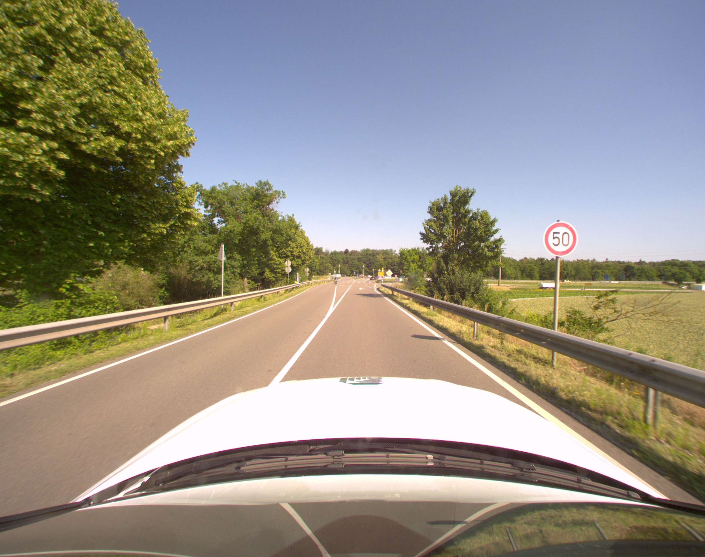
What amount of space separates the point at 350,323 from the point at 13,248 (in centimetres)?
896

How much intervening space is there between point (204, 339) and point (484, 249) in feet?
47.3

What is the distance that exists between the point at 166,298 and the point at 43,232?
59.4ft

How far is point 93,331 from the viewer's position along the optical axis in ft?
17.0

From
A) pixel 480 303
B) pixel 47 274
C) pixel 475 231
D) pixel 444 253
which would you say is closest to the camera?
pixel 47 274

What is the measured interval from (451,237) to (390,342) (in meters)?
13.9

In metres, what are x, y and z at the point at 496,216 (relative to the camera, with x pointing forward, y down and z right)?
(14.98, -3.39, 7.90)

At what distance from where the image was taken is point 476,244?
16145mm

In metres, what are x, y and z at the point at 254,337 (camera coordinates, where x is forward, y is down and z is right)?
(6.92, 1.56, -2.69)

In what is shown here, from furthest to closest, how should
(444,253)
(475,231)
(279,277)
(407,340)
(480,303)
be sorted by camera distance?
(279,277) > (444,253) > (475,231) > (480,303) > (407,340)

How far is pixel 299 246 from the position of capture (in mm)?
39958

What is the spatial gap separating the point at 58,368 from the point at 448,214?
16468 millimetres

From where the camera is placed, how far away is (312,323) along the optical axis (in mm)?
8834

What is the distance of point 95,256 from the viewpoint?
7.61 metres

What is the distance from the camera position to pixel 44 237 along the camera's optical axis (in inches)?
262

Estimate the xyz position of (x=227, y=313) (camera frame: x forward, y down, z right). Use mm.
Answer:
(10996, 1492, -5431)

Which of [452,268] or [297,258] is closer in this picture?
[452,268]

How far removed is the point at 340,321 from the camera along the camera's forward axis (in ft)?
29.9

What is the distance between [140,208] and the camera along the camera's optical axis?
27.7 feet

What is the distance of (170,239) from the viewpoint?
1024 centimetres

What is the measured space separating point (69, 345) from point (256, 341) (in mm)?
5174

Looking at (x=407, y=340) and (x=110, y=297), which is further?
(x=110, y=297)
